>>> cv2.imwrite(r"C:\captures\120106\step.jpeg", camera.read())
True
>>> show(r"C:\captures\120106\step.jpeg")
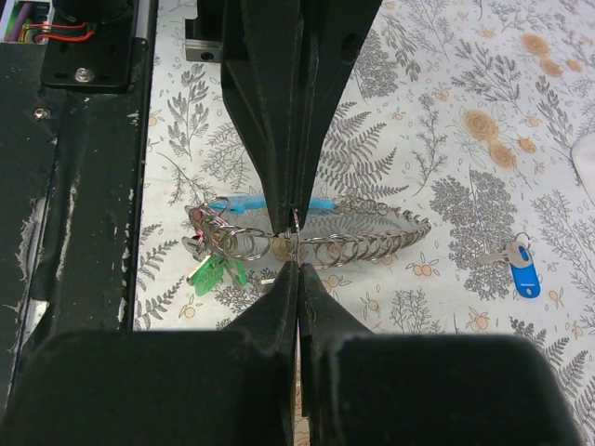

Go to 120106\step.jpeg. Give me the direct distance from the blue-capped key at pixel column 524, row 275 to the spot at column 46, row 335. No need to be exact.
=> approximately 37cm
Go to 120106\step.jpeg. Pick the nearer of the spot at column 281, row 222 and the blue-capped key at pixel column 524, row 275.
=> the spot at column 281, row 222
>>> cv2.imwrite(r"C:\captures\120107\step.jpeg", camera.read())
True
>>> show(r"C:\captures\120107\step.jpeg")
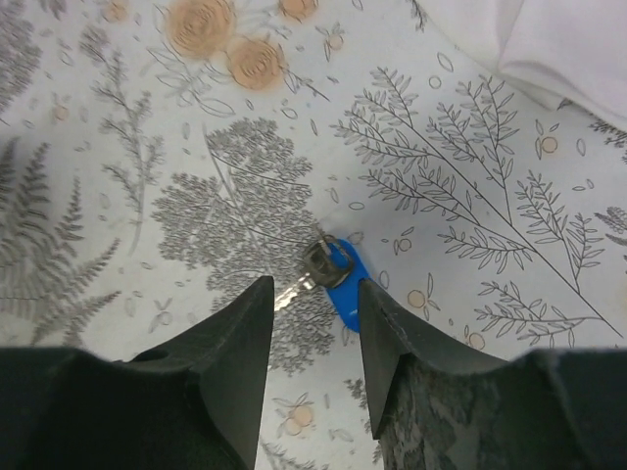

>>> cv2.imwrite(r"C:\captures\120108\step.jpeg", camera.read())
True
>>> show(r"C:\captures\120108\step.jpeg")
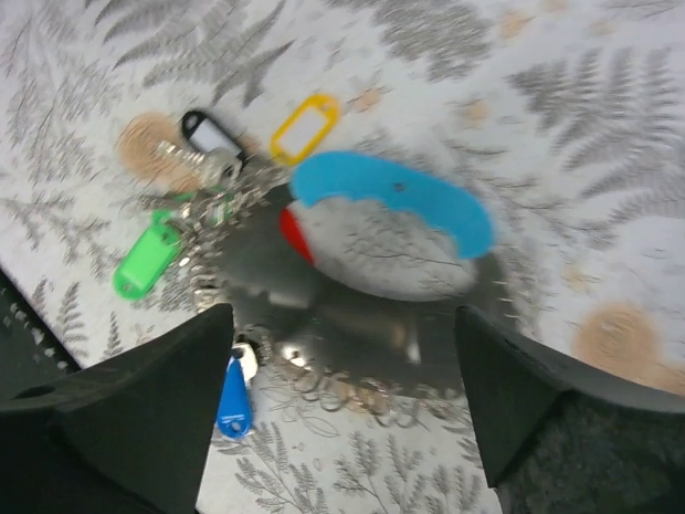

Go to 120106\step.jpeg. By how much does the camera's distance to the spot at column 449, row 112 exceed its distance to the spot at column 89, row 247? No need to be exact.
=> approximately 12cm
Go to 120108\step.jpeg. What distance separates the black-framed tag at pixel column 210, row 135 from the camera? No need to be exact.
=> approximately 25cm
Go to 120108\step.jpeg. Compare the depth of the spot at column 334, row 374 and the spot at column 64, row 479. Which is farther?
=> the spot at column 334, row 374
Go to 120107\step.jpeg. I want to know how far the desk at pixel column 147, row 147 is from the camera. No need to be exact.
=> approximately 21cm
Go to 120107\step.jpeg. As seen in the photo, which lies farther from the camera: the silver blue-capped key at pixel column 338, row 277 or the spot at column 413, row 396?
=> the silver blue-capped key at pixel column 338, row 277
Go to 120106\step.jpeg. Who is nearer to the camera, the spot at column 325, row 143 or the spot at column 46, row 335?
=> the spot at column 46, row 335
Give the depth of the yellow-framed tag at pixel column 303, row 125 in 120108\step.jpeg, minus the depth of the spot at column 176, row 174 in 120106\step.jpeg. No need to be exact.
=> -5cm
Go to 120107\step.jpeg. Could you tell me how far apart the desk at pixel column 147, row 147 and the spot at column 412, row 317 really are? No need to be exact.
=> approximately 17cm
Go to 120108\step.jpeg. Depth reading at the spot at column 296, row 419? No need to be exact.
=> approximately 24cm
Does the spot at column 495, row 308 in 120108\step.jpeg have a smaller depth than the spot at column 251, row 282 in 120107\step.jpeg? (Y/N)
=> N
